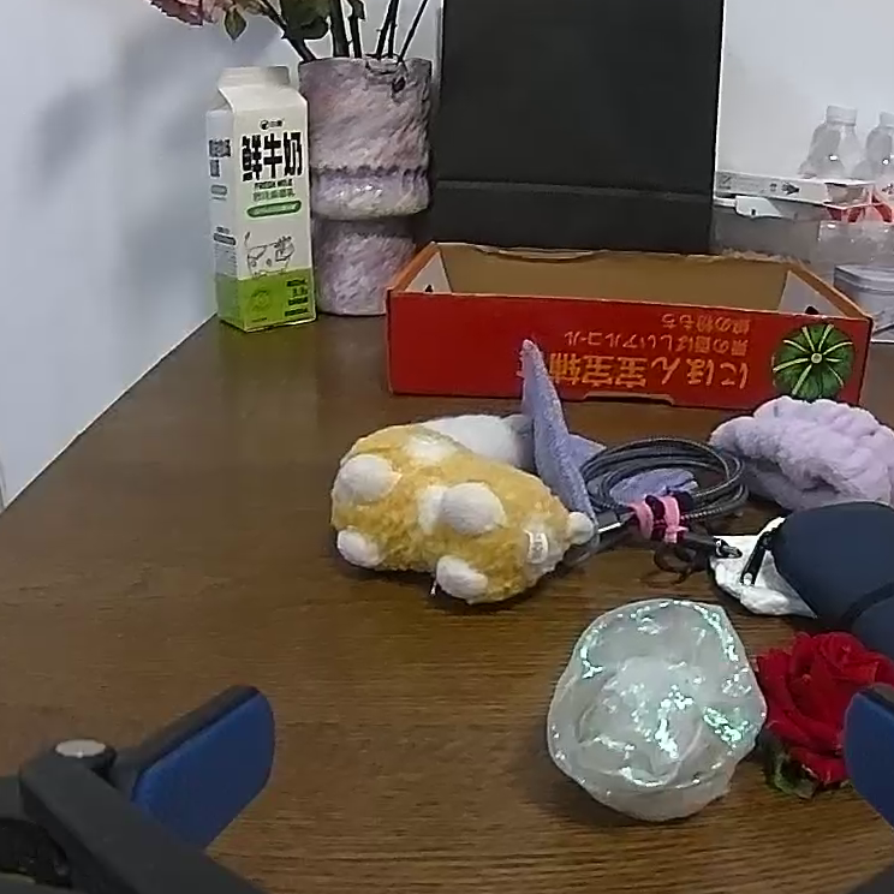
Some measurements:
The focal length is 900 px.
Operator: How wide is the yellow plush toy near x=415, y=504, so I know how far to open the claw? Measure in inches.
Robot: Best guess: 2.1in.
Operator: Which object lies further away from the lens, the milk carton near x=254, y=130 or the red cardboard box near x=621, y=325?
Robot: Probably the milk carton.
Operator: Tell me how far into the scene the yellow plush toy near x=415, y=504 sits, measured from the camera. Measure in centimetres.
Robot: Estimated at 34.8cm.
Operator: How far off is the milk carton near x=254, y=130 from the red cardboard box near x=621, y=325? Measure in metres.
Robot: About 0.374m, straight-line.
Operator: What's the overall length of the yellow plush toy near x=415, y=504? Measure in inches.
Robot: I'd put the yellow plush toy near x=415, y=504 at 3.8in.
